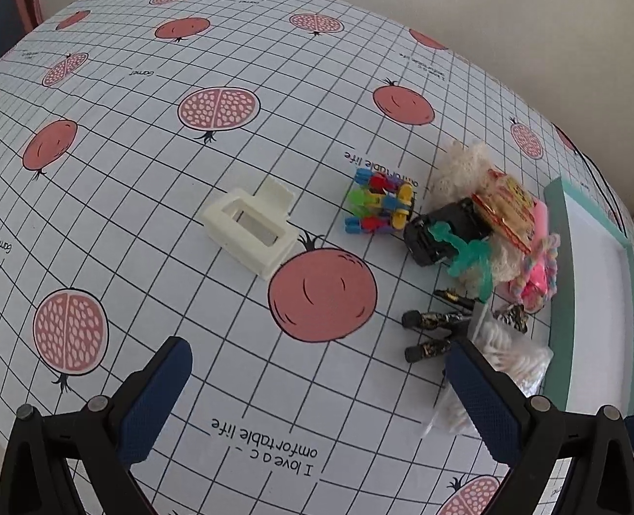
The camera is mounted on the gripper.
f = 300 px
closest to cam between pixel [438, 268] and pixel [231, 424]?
pixel [231, 424]
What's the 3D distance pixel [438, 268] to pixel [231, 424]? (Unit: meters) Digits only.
0.18
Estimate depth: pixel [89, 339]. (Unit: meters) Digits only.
0.15
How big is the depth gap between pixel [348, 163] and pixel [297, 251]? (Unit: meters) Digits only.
0.03
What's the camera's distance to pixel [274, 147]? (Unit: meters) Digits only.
0.22
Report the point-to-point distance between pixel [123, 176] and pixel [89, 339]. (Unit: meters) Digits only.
0.12
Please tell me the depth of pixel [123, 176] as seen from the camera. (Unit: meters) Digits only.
0.19
